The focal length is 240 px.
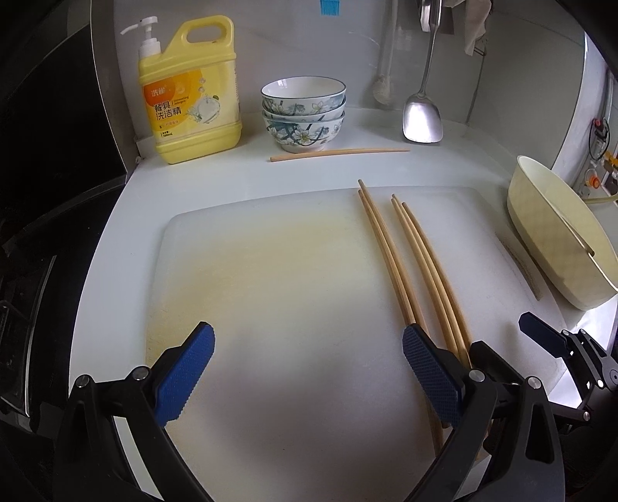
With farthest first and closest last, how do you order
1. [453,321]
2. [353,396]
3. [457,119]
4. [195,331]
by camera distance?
[457,119] → [453,321] → [353,396] → [195,331]

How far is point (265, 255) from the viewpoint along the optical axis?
184 millimetres

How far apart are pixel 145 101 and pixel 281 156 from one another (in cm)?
22.1

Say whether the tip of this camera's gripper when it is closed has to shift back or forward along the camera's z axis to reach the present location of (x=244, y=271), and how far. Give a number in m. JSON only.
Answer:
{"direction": "forward", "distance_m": 0.043}

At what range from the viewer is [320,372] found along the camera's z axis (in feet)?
0.43

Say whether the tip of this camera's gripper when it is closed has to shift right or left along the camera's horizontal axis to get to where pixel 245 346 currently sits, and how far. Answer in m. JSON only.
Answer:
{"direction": "left", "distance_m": 0.040}

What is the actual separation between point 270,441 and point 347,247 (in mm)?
152

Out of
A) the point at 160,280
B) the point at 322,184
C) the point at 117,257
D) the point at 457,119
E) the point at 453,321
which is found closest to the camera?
the point at 453,321

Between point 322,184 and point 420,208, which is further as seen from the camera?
point 322,184

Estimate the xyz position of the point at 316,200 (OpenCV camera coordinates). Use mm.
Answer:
(7, -57, 229)

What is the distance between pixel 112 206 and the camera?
0.25 m

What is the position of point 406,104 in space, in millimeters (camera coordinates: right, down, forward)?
(174, -273, 333)

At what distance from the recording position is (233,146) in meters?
0.34

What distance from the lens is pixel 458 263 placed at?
0.18 metres

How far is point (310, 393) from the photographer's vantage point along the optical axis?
0.12 m

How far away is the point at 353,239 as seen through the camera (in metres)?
0.20

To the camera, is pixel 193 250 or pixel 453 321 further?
pixel 193 250

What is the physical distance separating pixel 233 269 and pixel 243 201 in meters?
0.08

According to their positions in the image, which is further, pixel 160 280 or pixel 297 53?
pixel 297 53

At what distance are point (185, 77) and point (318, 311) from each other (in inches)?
12.62

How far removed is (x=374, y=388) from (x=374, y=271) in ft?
0.29

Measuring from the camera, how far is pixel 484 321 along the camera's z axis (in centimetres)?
14.9

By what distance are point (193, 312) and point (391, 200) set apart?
208mm

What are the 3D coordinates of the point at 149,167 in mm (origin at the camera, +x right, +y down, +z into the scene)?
(-269, -153, 313)

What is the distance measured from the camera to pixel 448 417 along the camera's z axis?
5.7 cm

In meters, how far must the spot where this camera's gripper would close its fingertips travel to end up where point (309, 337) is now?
0.02

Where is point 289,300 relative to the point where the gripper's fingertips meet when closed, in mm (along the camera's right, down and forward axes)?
(-13, -5, 29)
